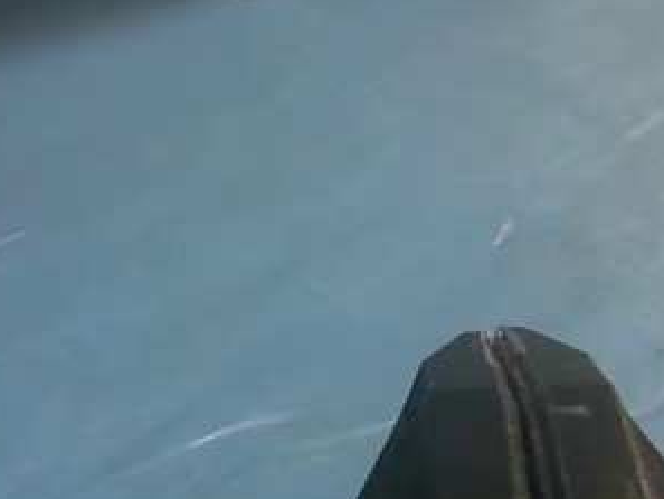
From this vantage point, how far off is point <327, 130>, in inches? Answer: 10.9 in
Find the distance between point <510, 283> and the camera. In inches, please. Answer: 8.6 in
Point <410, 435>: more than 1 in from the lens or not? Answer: yes
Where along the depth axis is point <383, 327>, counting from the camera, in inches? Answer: 8.1 in
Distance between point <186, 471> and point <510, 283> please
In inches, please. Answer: 3.7 in
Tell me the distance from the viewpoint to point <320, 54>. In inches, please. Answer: 12.5 in
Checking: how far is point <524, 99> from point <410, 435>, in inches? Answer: 9.3 in
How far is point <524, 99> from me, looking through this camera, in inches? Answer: 11.7 in
